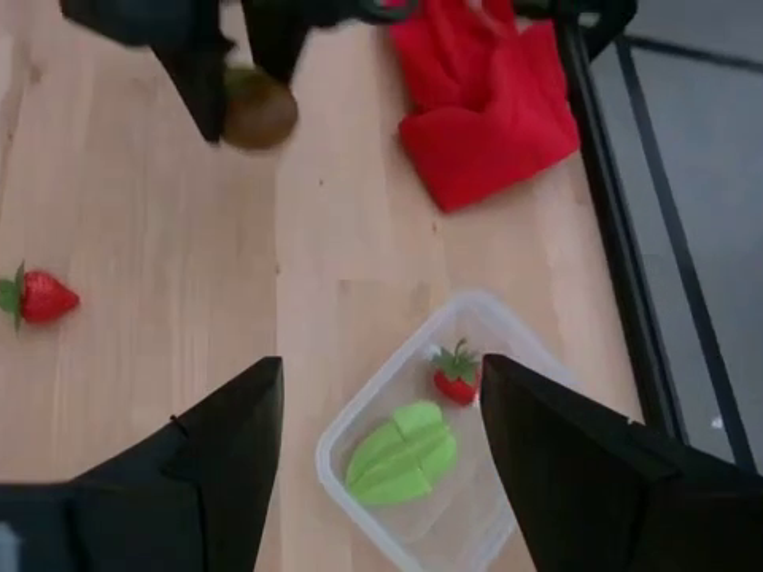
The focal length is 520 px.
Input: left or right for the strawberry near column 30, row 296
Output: left
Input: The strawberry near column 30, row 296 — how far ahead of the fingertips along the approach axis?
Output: about 188 mm
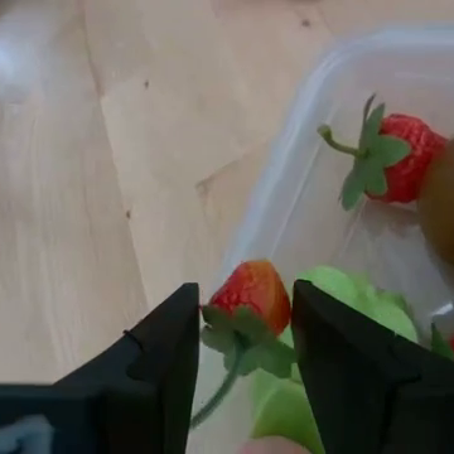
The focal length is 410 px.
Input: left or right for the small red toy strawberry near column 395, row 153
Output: right
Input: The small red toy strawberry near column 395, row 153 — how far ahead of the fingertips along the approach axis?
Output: about 41 mm
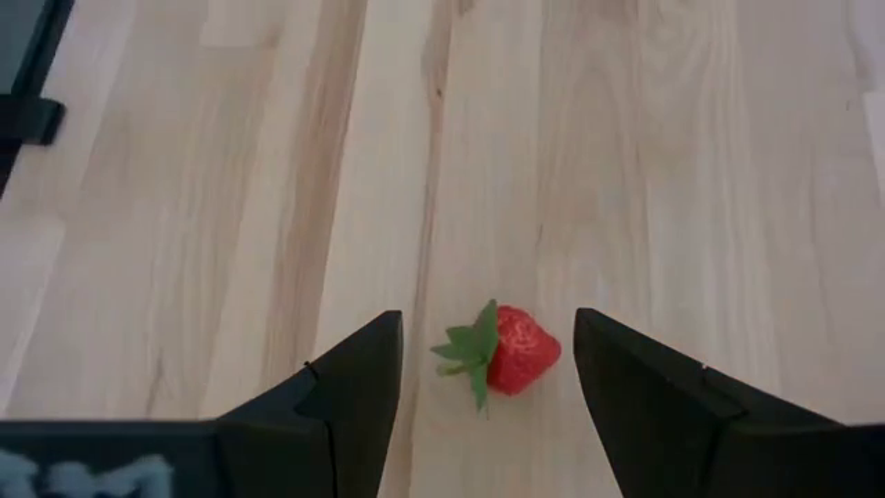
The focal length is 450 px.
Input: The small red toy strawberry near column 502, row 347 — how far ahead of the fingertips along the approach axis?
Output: about 39 mm
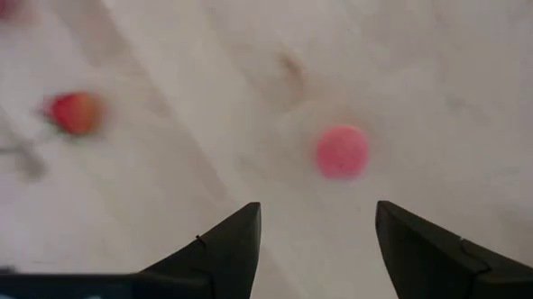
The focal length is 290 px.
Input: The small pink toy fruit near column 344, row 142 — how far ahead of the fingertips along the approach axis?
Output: about 74 mm
